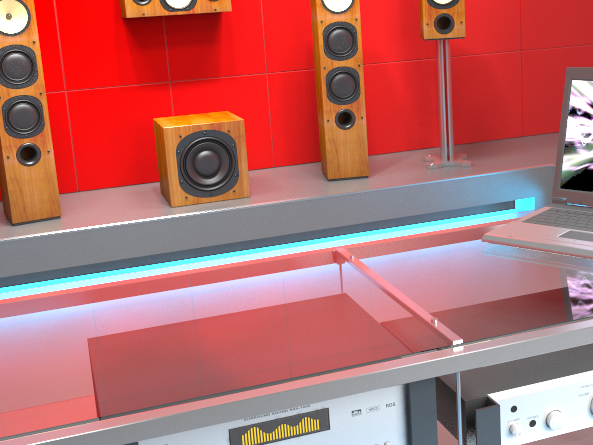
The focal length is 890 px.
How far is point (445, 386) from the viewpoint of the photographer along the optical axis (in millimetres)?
1321

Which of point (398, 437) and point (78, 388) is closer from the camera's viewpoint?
point (78, 388)

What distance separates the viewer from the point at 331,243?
1.66m

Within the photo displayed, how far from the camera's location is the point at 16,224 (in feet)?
12.7

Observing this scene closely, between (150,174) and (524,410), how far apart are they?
348 cm

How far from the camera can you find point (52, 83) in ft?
14.2

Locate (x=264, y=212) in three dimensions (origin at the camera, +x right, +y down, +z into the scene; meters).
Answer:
(-0.14, -0.05, 3.92)

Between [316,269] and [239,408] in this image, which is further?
[316,269]

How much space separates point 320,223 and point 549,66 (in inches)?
76.2

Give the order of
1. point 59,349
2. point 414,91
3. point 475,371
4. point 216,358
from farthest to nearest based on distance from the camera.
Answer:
1. point 414,91
2. point 475,371
3. point 59,349
4. point 216,358

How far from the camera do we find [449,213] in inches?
173

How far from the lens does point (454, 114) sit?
16.2 feet

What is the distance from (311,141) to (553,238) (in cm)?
328

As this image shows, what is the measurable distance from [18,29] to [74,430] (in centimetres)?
299

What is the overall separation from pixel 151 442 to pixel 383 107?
3855 millimetres

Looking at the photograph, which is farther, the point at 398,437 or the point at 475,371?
the point at 475,371

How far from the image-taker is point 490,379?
4.33ft

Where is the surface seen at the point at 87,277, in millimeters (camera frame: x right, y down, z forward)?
(-899, 235, 3926)

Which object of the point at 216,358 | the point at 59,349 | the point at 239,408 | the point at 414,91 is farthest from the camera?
the point at 414,91

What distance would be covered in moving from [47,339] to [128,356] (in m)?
0.16

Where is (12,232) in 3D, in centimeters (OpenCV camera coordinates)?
(-117, 4, 377)

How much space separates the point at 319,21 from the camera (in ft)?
13.4

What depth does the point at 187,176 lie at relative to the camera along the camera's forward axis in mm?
3982
